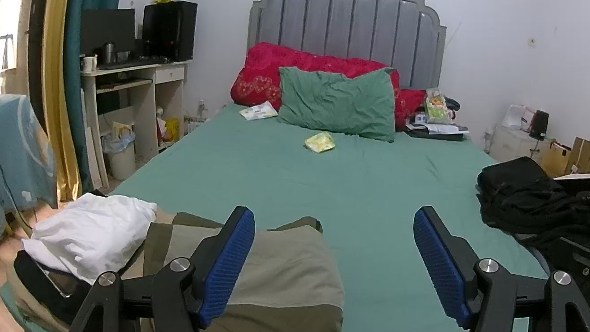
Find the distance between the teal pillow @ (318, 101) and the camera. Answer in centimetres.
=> The camera is 143.1 centimetres from the teal pillow @ (318, 101).
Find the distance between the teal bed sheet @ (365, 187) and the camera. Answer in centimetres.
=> The camera is 86.8 centimetres from the teal bed sheet @ (365, 187).
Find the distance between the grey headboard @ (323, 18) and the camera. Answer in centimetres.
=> The camera is 187.4 centimetres from the grey headboard @ (323, 18).
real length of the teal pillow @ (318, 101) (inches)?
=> I'd say 23.8 inches.
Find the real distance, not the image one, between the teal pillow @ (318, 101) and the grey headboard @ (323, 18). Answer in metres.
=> About 0.803 metres, straight-line.
